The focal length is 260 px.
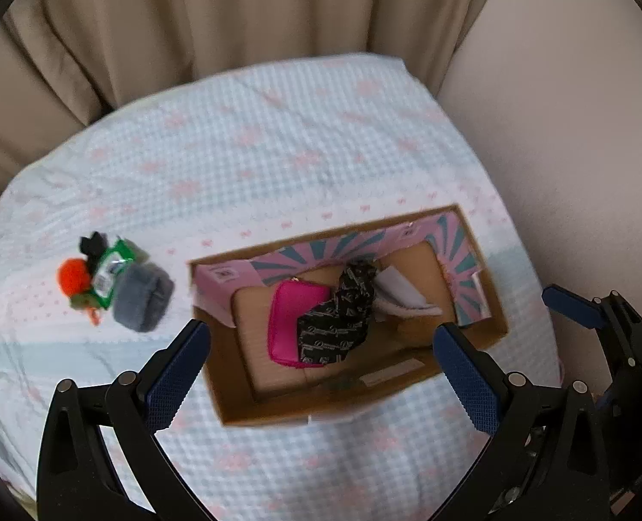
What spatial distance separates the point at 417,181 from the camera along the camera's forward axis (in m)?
0.404

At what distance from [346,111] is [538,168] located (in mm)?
442

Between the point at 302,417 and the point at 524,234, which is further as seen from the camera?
the point at 524,234

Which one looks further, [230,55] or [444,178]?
[230,55]

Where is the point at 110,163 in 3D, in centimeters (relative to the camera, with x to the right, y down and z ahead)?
(-44.4, -19.6, 39.4)

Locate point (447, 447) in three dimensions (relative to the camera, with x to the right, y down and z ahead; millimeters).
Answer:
(172, 262, 266)

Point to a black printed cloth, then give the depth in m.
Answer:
(338, 324), 0.269 m

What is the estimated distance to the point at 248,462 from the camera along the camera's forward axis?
26.5 centimetres

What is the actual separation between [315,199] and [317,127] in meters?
0.155

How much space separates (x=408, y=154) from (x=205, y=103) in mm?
401

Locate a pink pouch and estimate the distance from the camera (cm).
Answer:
[291,320], 28.9 cm

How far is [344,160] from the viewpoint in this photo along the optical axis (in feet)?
1.359

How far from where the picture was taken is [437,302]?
1.092 feet

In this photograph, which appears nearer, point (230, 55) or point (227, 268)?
point (227, 268)

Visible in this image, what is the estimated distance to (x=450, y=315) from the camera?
0.325 m

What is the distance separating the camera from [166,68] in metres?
0.469

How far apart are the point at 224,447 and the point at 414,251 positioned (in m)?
0.380

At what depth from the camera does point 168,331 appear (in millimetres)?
318

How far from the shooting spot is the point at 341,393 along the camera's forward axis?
236mm
